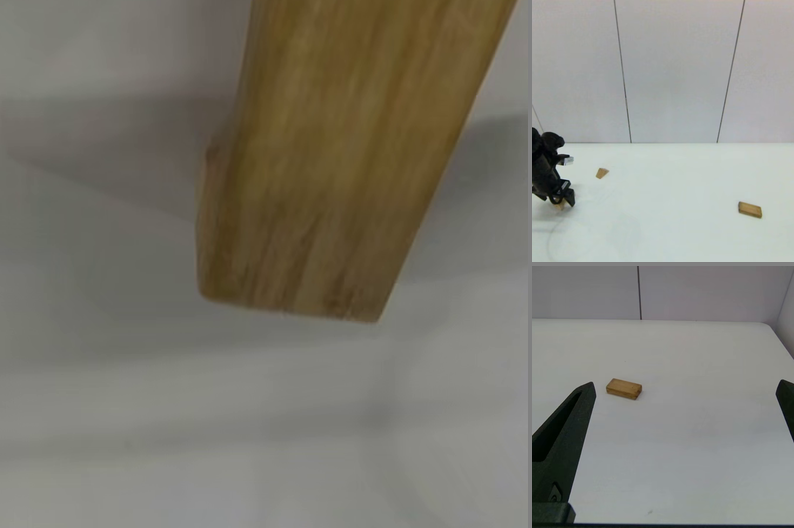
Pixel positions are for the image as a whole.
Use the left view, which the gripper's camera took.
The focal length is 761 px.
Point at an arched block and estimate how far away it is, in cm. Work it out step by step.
Location: (359, 99)
Endpoints: (239, 74), (465, 122)
Size in the image = sqrt((465 - 239)^2 + (122 - 74)^2) = 231 px
True size ≈ 3.0 cm
Distance from the camera = focal length * true size / size in the image = 761 * 3.0 / 231 = 9.9 cm
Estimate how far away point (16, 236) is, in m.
0.149
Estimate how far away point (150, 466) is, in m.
0.190
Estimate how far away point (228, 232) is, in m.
0.111
